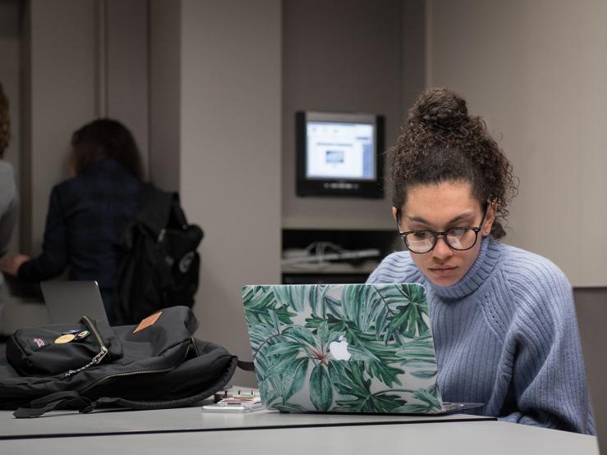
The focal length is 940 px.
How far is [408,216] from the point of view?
6.20 feet

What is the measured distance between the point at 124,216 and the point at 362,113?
1.41 metres

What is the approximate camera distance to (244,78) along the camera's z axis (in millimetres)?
4234

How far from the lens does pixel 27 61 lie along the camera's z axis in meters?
4.41

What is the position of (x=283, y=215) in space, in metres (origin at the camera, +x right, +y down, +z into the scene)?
(-0.10, -0.06, 4.51)

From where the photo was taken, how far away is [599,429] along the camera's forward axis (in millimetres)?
2631

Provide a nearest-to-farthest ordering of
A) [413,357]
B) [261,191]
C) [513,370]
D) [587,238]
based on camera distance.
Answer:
[413,357] → [513,370] → [587,238] → [261,191]

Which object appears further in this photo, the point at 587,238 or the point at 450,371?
the point at 587,238

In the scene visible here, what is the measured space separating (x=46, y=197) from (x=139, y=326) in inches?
96.3

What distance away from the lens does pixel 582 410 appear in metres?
1.78

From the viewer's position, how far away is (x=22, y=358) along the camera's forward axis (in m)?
1.85

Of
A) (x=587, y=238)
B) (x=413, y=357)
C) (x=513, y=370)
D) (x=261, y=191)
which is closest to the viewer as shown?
(x=413, y=357)

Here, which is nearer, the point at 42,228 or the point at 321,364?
the point at 321,364

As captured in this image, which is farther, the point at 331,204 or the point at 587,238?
the point at 331,204

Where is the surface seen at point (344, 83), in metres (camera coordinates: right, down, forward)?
(0.20, -0.72, 4.68)

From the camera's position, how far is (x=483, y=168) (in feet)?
6.35

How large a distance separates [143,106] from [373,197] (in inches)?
47.5

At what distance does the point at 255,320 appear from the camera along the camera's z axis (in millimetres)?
1608

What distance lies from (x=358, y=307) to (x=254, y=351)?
231mm

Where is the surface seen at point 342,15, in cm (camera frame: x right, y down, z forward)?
(19, -106, 469)

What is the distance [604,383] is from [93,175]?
225cm

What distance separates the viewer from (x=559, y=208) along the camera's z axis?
10.6 feet

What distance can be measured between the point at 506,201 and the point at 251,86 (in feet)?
7.77
